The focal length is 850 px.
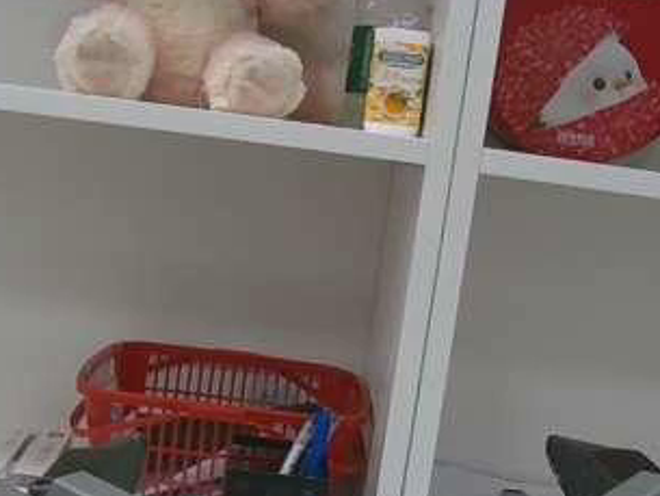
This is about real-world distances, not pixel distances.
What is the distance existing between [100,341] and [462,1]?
0.493 m

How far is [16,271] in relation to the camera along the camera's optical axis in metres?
0.841

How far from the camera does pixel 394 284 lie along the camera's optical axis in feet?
2.259

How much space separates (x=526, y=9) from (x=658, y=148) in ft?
0.654

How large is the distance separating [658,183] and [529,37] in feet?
0.696

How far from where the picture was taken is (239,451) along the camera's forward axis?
0.627 metres

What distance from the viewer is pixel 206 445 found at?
0.686 meters

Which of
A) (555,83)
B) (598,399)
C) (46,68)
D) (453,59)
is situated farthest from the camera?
(598,399)

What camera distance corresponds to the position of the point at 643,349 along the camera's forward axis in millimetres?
869

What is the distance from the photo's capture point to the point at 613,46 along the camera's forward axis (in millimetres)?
754

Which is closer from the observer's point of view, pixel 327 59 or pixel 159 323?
pixel 327 59

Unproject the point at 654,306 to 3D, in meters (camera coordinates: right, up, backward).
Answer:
(0.328, -0.060, -0.863)

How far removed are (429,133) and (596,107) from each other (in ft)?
0.729

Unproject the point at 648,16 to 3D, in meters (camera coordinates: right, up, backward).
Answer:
(0.280, 0.204, -0.753)

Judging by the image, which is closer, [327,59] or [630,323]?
[327,59]

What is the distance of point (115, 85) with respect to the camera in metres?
0.625

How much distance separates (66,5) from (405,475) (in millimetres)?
540

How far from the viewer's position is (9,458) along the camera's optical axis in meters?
0.740

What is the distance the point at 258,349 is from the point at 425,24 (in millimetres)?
362

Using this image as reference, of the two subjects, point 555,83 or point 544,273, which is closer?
point 555,83

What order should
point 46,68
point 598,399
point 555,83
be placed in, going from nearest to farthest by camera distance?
point 555,83, point 46,68, point 598,399

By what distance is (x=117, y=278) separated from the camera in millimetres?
844

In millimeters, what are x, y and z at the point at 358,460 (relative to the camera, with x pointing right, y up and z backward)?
(23, -176, -703)
